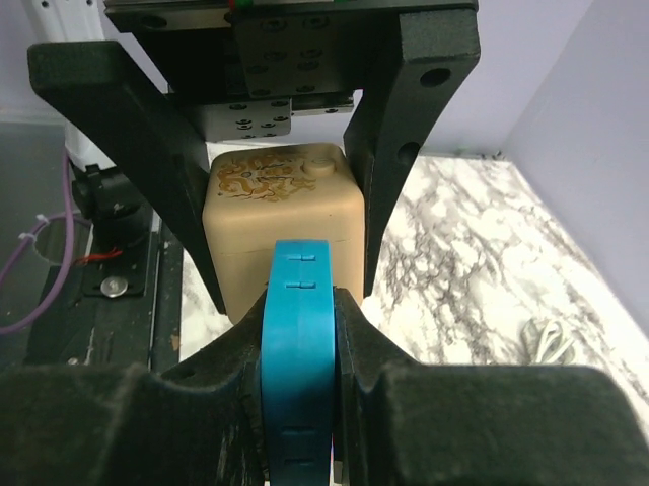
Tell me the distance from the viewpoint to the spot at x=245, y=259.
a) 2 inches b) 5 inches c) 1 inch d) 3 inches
b) 5 inches
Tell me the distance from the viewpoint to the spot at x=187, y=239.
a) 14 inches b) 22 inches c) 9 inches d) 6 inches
d) 6 inches
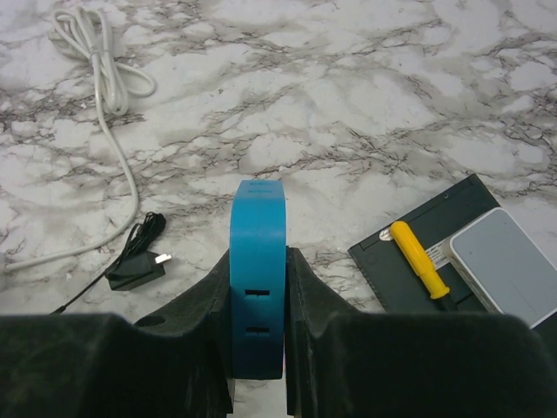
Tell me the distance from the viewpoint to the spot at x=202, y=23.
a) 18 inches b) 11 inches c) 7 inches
a) 18 inches
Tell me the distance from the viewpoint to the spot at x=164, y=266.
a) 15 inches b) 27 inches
a) 15 inches
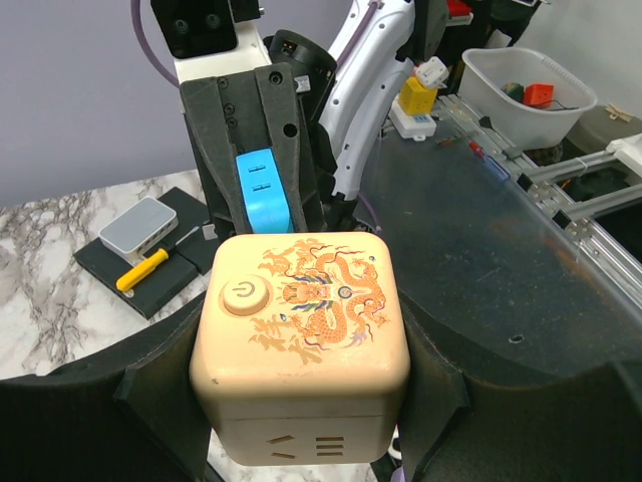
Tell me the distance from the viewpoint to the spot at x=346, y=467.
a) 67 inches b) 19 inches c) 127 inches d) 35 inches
b) 19 inches
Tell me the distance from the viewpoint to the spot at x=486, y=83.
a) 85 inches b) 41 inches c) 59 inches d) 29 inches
b) 41 inches
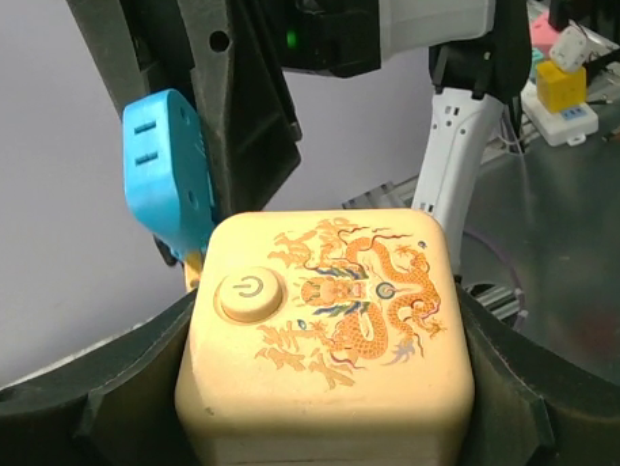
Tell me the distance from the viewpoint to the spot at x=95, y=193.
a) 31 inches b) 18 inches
a) 31 inches
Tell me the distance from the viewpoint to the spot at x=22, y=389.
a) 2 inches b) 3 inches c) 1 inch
b) 3 inches
